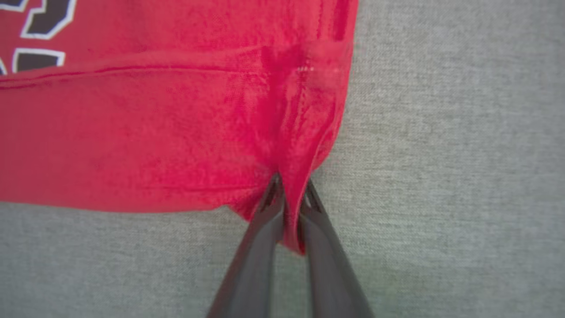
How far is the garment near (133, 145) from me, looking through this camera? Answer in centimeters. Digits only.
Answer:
10
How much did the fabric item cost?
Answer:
I can't tell its price from the photo.
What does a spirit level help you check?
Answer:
It helps you check whether a surface is perfectly horizontal or vertical.
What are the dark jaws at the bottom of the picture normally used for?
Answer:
They are used for gripping and moving objects.
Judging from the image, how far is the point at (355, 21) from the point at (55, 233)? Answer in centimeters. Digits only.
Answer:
18
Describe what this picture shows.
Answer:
A dark gripper is pinching a piece of red fabric with black and white markings, which lies on a plain greyish surface.
